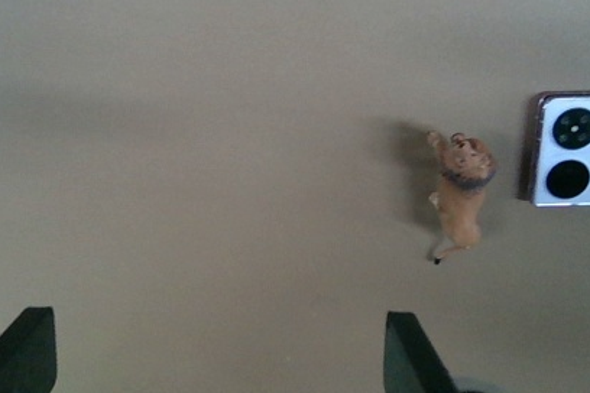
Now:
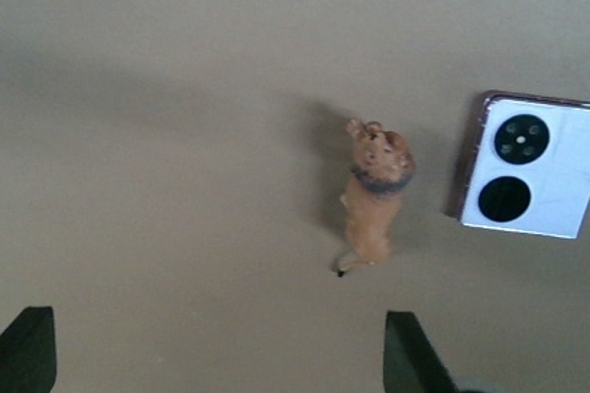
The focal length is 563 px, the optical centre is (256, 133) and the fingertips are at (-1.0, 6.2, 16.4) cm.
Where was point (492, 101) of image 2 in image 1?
[546, 101]
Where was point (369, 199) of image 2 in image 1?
[461, 195]
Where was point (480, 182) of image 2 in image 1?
[546, 168]
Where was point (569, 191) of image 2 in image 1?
out of view
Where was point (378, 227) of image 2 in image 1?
[470, 217]
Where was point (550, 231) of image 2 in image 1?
out of view
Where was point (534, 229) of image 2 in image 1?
out of view
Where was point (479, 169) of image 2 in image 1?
[543, 158]
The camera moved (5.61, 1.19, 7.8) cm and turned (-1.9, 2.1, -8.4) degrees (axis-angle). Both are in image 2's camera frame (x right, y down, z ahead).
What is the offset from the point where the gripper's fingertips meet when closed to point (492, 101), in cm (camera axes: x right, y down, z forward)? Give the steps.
Match in image 1: (546, 101)
Lens distortion: small
With the camera's turn undone = (546, 101) rotated by (1.9, -2.1, 8.4) degrees = (524, 124)
Shift in x = 524 - 492 = 32 px
Pixels from centre = 524 - 256 = 268 px
Depth = (focal length × move right - pixels from centre × move ahead) / shift = (563 × 5.61 - 268 × 7.8) / 32 = (3158.43 - 2090.4) / 32 = 1068.03 / 32 = 33.4 cm
Right of the camera = (x - centre x) × depth / focal length = (492 - 256) × 33.4 / 563 = 14.0 cm
Down from the camera = (y - centre y) × depth / focal length = (101 - 133) × 33.4 / 563 = -1.9 cm
From the fingertips = (right, down, depth) - fingertips = (14.0, -1.9, 33.4) - (-1.0, 6.2, 16.4) = (15.0, -8.1, 17.0) cm
Between the fingers? no
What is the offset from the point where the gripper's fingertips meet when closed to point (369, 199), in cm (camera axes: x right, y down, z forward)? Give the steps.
Match in image 1: (461, 195)
Lens distortion: small
With the camera's turn undone = (461, 195) rotated by (1.9, -2.1, 8.4) degrees = (428, 203)
Shift in x = 428 - 369 = 59 px
Pixels from centre = 428 - 256 = 172 px
Depth = (focal length × move right - pixels from centre × move ahead) / shift = (563 × 5.61 - 172 × 7.8) / 59 = (3158.43 - 1341.6) / 59 = 1816.83 / 59 = 30.8 cm
Right of the camera = (x - centre x) × depth / focal length = (369 - 256) × 30.8 / 563 = 6.2 cm
Down from the camera = (y - centre y) × depth / focal length = (199 - 133) × 30.8 / 563 = 3.6 cm
From the fingertips = (right, down, depth) - fingertips = (6.2, 3.6, 30.8) - (-1.0, 6.2, 16.4) = (7.2, -2.6, 14.4) cm
Between the fingers? no
